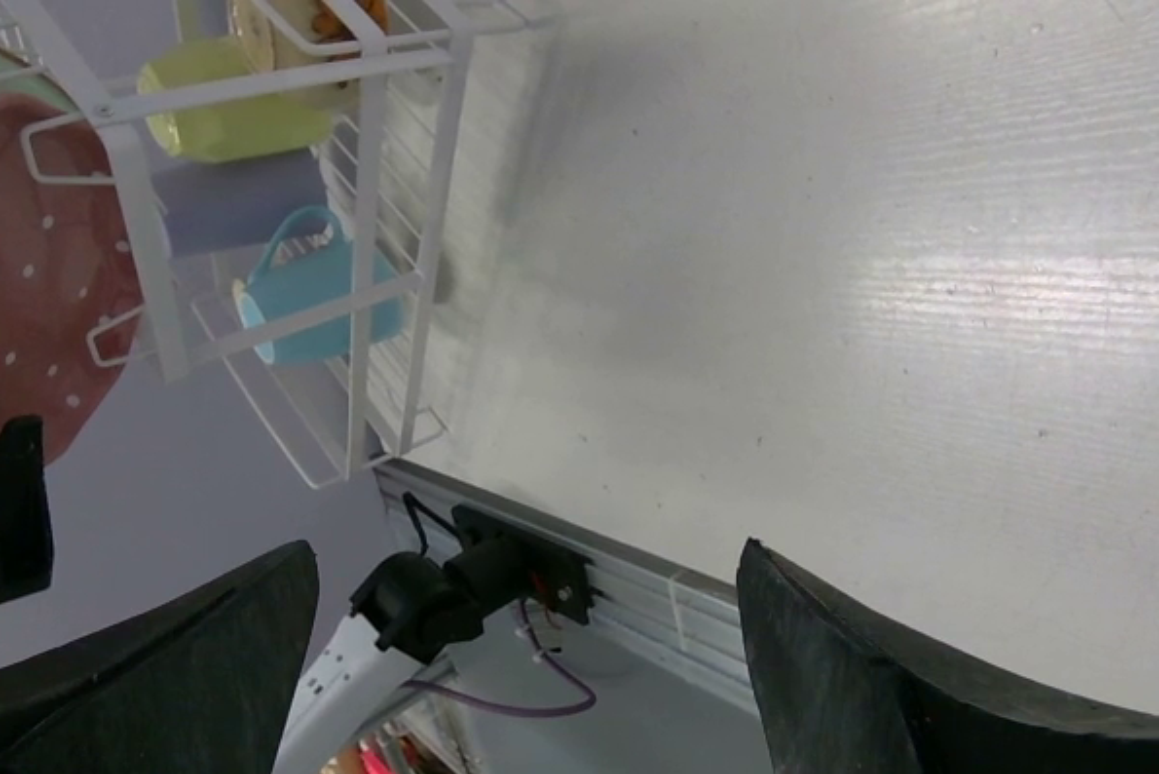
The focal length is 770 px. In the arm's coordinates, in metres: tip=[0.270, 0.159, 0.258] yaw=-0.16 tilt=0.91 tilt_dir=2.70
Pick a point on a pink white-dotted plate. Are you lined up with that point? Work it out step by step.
Pink white-dotted plate: at (22, 262)
Where the gripper would land if lowered vertically: (1080, 250)
Offset right in the image ≈ -0.333 m
Offset up in the image ≈ -0.034 m
Image right, in the arm's axes = (cos(yaw), sin(yaw)) = (cos(-0.16), sin(-0.16)) = (0.987, -0.159)
Image up, in the arm's axes = (-sin(yaw), cos(yaw)) = (0.159, 0.987)
Move = offset right × image right + offset up × image up = -0.333 × (0.987, -0.159) + (-0.034) × (0.159, 0.987) = (-0.334, 0.019) m
New position = tip + move = (0.270, 0.159) + (-0.334, 0.019) = (-0.064, 0.178) m
Distance to move = √((-0.334)² + 0.019²) = 0.335 m
Lined up (within 0.02 m)? 0.335 ≥ 0.02, so no
